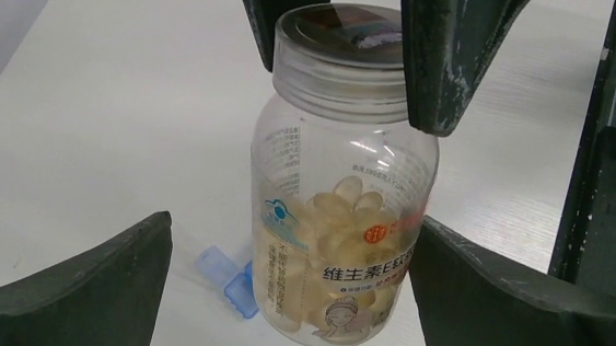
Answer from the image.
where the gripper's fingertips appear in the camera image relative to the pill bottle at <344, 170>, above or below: below
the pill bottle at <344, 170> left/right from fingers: 14 mm right
